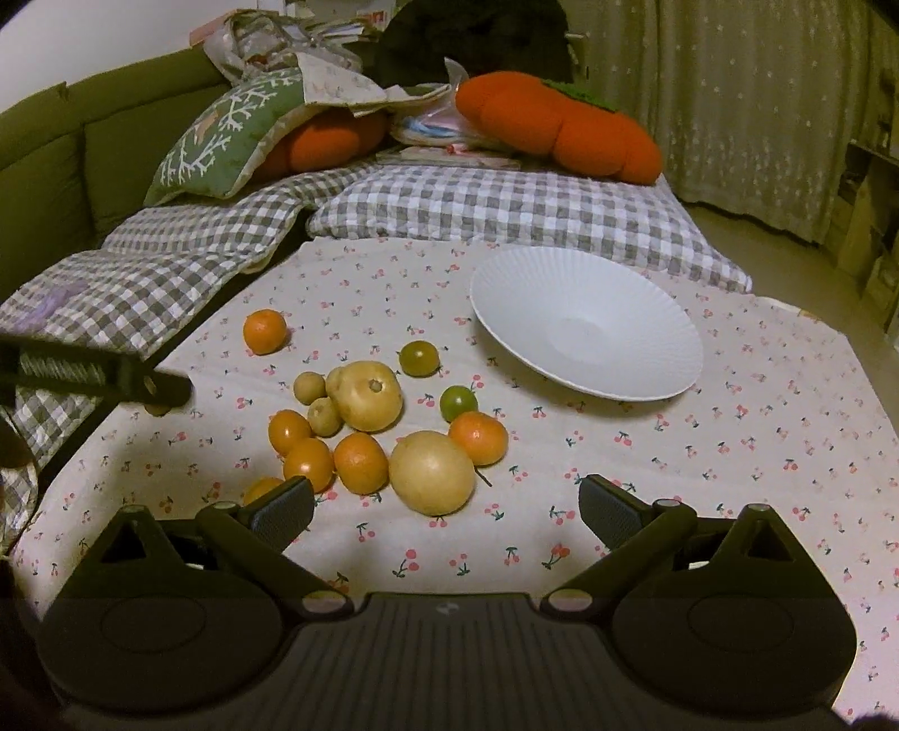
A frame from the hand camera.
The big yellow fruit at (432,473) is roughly 51 mm across.
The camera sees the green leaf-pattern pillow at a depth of 502 mm.
